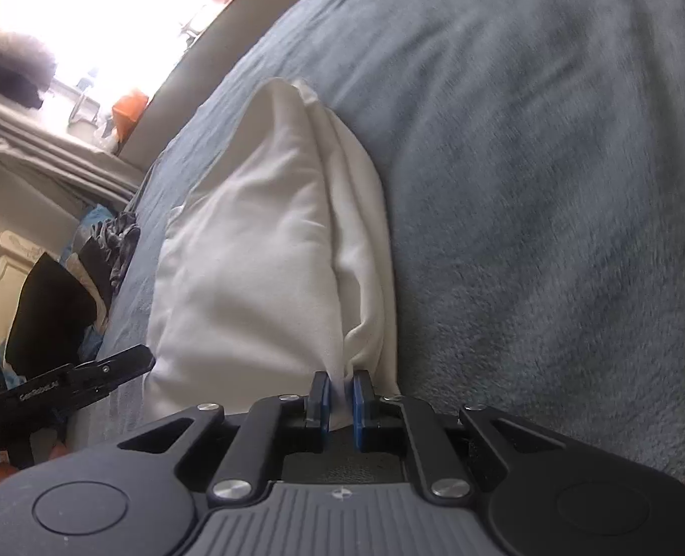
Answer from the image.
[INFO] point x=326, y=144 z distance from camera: 0.245 m
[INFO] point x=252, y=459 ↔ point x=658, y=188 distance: 0.155 m
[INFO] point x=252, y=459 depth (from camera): 0.063 m
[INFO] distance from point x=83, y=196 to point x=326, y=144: 1.776 m
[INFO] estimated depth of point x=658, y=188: 0.099 m
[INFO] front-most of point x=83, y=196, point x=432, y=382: Point x=432, y=382
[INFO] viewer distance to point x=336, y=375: 0.139 m
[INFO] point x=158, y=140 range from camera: 1.631 m
